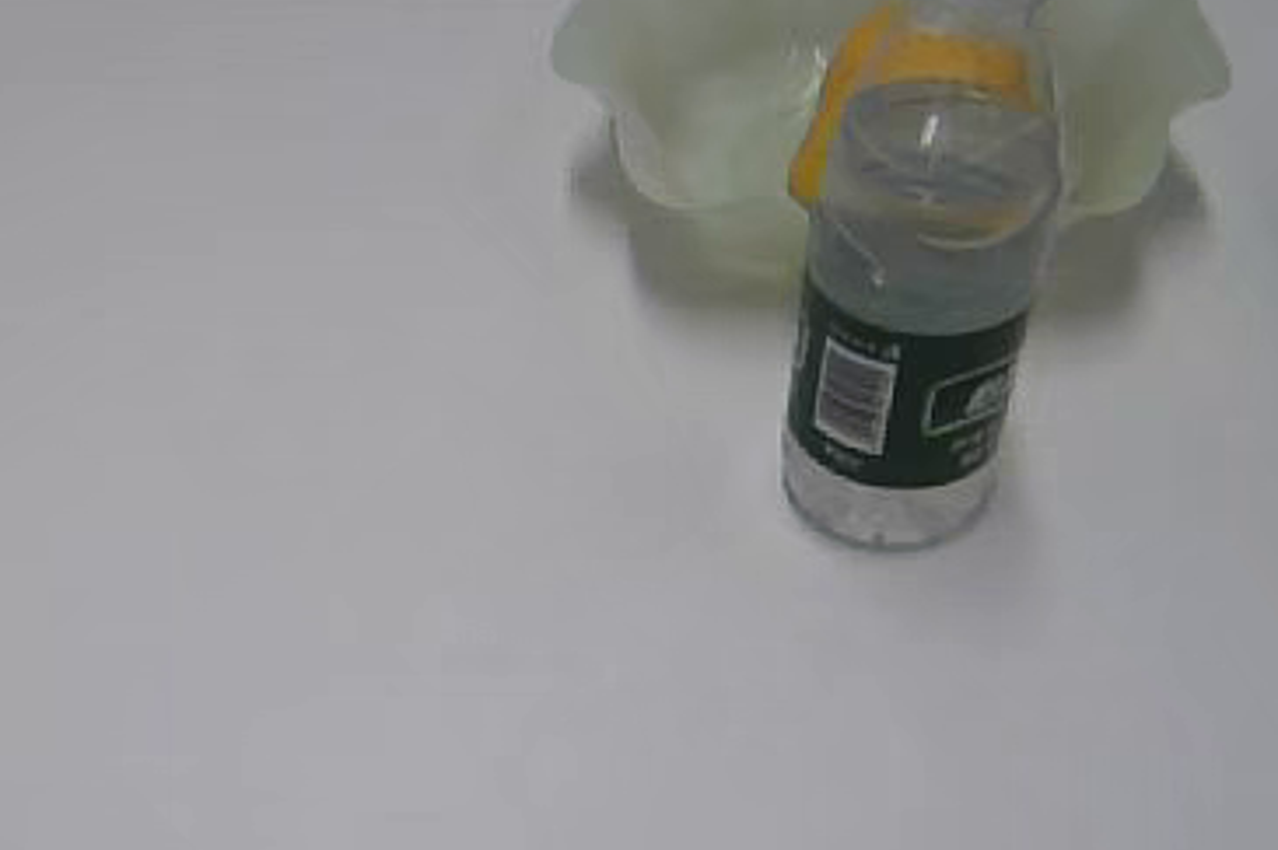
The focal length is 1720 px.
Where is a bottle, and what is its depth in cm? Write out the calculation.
Position in the image: (940, 190)
Endpoints: (818, 194), (1051, 219)
Span in pixels = √((1051 − 818)² + (219 − 194)²) = 234 px
True span ≈ 5.4 cm
Distance = focal length × true span / span in pixels = 1720 × 5.4 / 234 = 39.7 cm
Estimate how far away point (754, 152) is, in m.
0.60
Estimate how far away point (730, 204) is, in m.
0.51
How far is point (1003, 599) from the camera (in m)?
0.46
